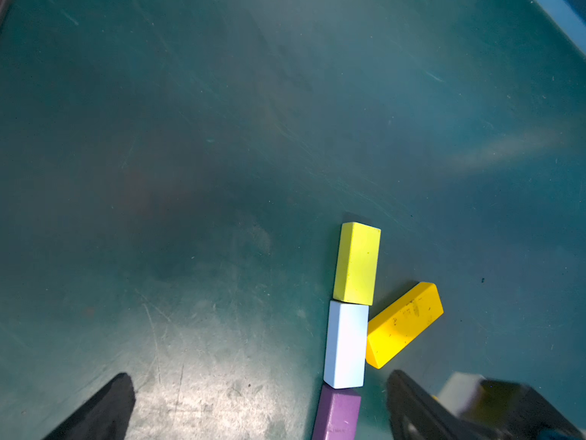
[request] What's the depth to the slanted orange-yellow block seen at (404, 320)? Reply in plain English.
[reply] Depth: 0.222 m.
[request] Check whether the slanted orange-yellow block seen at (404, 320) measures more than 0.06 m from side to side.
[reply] No
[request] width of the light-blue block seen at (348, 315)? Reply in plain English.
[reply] Just about 0.031 m.
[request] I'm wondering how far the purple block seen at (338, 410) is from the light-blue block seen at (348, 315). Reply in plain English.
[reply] It's about 0.065 m.
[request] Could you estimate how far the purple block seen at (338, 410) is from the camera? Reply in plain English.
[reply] Roughly 0.191 m from the viewpoint.
